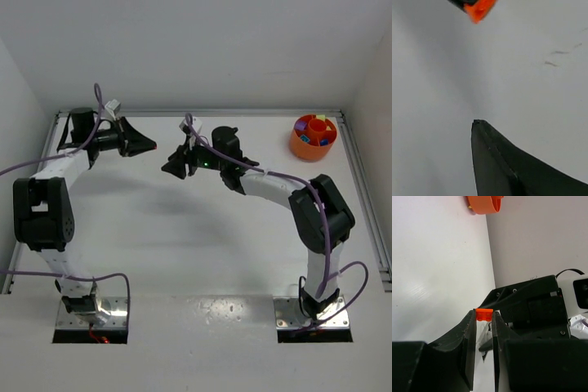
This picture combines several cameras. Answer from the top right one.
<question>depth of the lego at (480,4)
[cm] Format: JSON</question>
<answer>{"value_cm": 14.0}</answer>
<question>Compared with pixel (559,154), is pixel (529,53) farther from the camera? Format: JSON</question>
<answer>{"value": true}</answer>
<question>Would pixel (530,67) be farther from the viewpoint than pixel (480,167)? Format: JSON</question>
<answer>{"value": true}</answer>
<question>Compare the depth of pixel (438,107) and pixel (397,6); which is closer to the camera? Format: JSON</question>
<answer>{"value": "pixel (438,107)"}</answer>
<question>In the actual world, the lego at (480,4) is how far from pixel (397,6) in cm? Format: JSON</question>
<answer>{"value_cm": 32.6}</answer>
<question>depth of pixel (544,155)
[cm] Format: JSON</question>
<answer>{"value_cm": 32.7}</answer>
